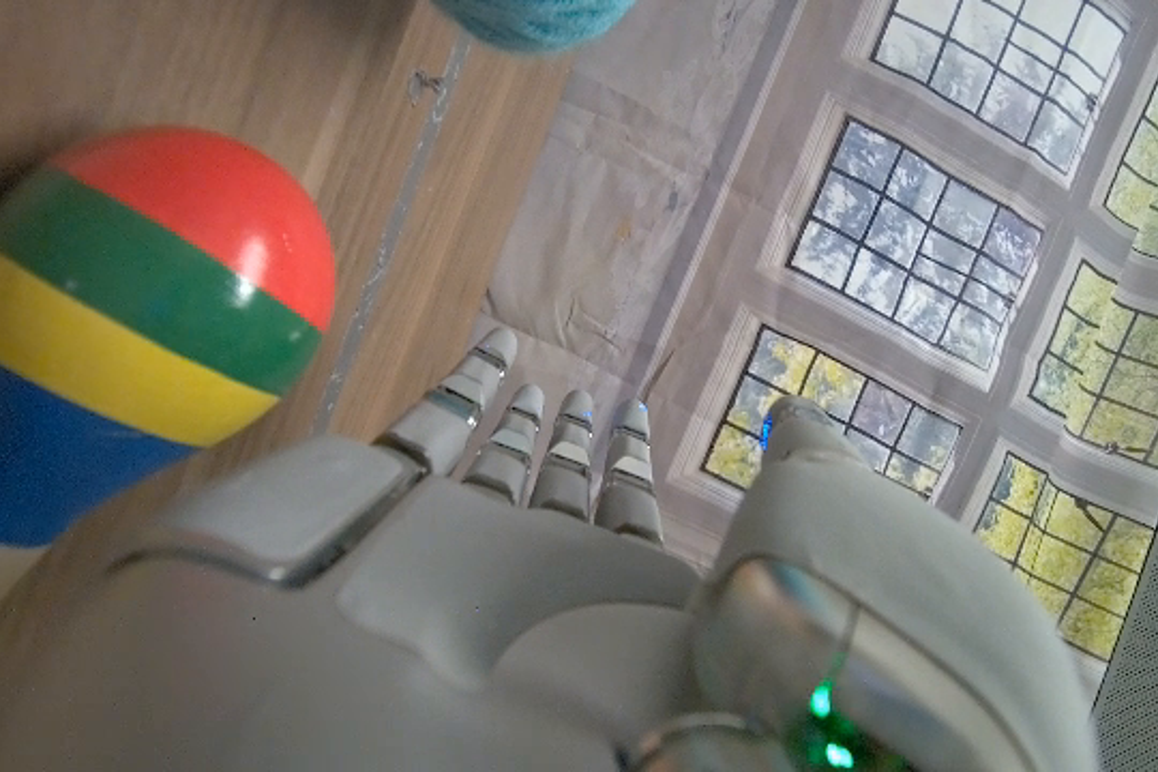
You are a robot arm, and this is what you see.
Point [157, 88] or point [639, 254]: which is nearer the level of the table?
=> Point [157, 88]
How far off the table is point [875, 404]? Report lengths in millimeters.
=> About 450 mm
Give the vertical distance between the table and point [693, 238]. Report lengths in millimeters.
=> About 190 mm
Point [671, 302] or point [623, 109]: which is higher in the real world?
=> Point [671, 302]
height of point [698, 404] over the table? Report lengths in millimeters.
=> About 259 mm
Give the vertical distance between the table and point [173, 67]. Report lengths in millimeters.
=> About 0 mm
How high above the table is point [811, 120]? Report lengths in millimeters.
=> About 266 mm
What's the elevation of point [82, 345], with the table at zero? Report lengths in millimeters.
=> About 36 mm
